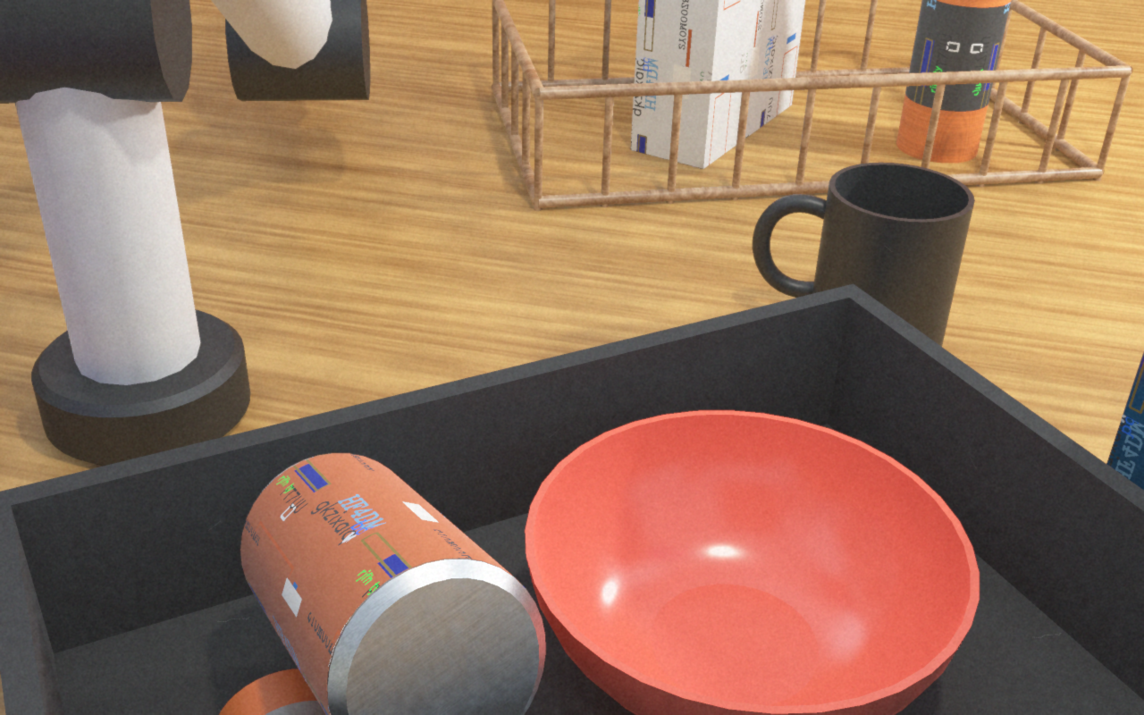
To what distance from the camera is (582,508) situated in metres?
0.478

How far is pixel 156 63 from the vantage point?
1.526 ft

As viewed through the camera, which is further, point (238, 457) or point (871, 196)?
point (871, 196)

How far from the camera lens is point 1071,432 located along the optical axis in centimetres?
59.7

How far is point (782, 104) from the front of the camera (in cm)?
95.8

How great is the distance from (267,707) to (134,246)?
23.0 centimetres

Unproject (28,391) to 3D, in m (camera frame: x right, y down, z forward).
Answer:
(-0.274, 0.017, 0.603)

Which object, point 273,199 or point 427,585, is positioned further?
point 273,199

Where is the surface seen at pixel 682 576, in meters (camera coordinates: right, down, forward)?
(0.045, 0.090, 0.489)

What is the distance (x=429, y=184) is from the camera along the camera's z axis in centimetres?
82.8

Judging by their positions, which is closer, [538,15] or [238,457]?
[238,457]

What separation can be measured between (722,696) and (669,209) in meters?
0.429

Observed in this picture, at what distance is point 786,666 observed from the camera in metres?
0.451

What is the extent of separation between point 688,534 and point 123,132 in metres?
0.287

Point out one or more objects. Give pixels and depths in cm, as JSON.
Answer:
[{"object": "bowl", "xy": [749, 568], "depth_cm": 49.4}, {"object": "mug", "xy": [880, 243], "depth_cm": 60.5}]

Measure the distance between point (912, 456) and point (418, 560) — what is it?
0.283 meters

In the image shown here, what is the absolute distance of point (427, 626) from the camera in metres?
0.332

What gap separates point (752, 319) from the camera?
1.753 ft
